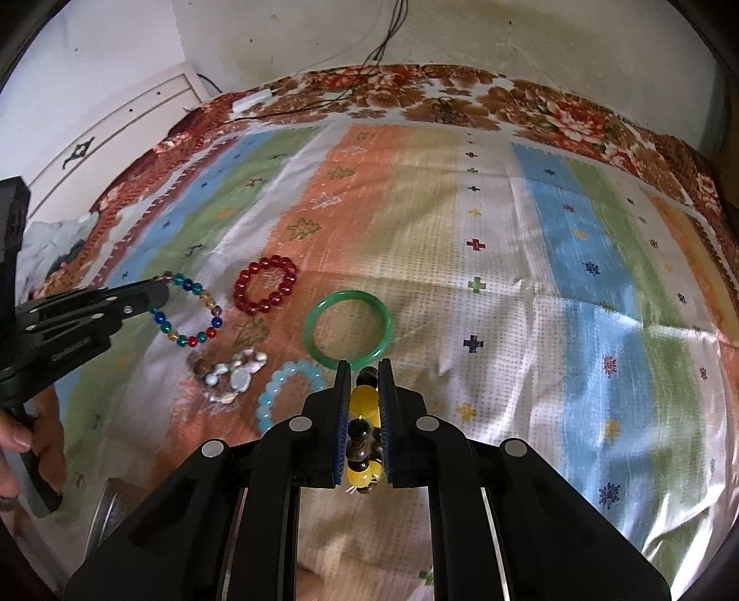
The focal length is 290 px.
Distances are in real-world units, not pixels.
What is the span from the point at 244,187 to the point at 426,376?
15.43 inches

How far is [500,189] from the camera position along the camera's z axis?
1.099ft

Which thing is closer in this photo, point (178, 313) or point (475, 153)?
point (178, 313)

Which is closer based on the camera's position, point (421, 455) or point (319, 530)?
point (421, 455)

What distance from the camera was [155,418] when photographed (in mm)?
186

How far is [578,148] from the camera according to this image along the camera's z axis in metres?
0.449

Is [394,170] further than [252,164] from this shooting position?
No

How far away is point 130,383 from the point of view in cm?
20.4

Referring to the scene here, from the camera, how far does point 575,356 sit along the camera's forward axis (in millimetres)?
190

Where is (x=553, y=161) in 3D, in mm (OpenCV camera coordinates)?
(347, -265, 399)

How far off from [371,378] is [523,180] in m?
0.395

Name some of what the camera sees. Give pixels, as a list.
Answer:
- white cabinet (116, 134)
- yellow-and-black bead bracelet (363, 407)
- shell bracelet (231, 375)

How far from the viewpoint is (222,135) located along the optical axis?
1.979ft

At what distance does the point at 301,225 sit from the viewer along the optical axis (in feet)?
1.055

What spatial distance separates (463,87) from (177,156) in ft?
2.664

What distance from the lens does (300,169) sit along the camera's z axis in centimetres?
41.1

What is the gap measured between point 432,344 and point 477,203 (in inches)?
8.08

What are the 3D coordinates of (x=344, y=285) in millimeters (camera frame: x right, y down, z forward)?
(-22, -16, 262)
